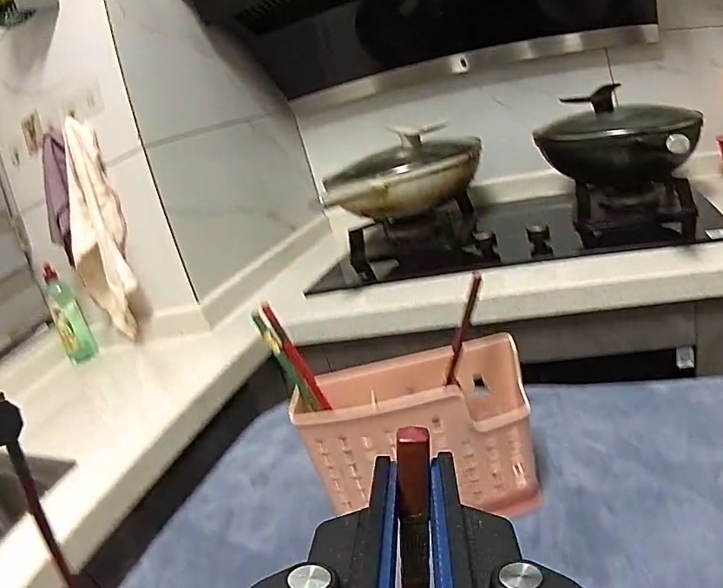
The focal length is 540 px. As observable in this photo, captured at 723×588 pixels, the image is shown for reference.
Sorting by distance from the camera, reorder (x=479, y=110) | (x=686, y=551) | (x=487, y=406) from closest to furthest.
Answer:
(x=686, y=551)
(x=487, y=406)
(x=479, y=110)

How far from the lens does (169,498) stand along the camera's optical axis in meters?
0.64

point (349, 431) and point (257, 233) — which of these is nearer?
point (349, 431)

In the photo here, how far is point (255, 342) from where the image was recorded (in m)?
0.86

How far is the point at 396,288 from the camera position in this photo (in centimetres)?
88.6

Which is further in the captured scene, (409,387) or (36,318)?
(36,318)

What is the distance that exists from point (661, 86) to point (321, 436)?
3.636ft

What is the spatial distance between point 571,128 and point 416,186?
290 millimetres

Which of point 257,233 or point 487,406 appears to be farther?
point 257,233

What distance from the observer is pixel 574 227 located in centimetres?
91.7

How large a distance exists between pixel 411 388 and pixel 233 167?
800mm

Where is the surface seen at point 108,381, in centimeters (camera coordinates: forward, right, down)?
(89.5, -46.5, 14.9)

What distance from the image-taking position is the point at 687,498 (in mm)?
372

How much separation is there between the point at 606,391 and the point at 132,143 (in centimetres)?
84.0

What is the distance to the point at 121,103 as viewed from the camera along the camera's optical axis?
2.769 feet

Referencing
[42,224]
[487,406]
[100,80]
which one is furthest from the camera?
[42,224]

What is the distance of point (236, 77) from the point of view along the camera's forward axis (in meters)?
1.14

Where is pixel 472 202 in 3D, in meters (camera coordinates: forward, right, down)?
(1.258, 0.262, -0.220)

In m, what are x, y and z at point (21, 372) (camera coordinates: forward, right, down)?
(1.003, -0.753, 0.151)

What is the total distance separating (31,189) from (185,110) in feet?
1.31

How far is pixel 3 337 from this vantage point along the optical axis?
999 millimetres

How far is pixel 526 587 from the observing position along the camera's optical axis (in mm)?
69

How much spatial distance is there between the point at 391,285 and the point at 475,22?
24.05 inches
